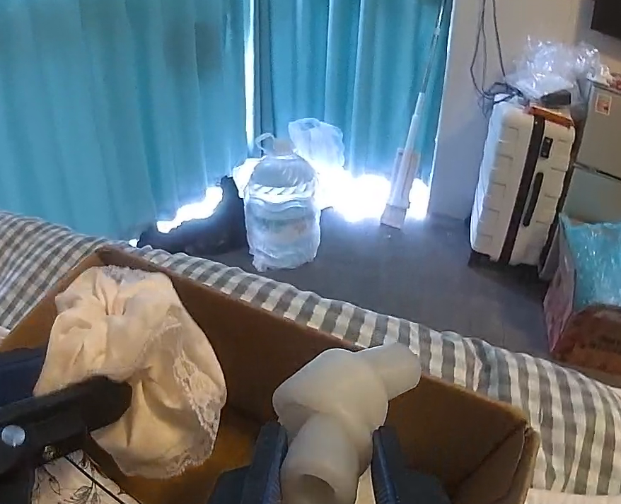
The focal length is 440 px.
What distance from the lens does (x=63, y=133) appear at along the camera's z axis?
112.9 cm

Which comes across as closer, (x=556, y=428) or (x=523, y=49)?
(x=556, y=428)

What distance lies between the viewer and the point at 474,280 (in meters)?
1.53

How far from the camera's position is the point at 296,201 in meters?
1.44

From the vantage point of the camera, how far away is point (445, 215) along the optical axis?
76.18 inches

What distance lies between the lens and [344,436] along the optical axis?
0.10 m

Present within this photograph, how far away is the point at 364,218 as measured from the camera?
188.8 centimetres

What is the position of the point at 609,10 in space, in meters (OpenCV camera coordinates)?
(1.075, -0.970, 1.161)

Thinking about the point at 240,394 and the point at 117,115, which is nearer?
the point at 240,394

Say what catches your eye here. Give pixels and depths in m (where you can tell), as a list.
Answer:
- water jug [281, 210]
- suitcase [521, 189]: 1.360 m

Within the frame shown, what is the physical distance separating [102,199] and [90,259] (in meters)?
1.32

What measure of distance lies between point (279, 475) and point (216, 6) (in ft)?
6.25

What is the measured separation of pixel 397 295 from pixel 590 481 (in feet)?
4.13

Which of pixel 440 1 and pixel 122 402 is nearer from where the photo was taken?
pixel 122 402

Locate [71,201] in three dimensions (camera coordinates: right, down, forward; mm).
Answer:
(-751, -184, 1232)

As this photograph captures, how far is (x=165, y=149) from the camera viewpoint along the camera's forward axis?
1592 millimetres

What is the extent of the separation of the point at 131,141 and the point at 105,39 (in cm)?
38.7

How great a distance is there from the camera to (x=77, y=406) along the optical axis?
0.11 m
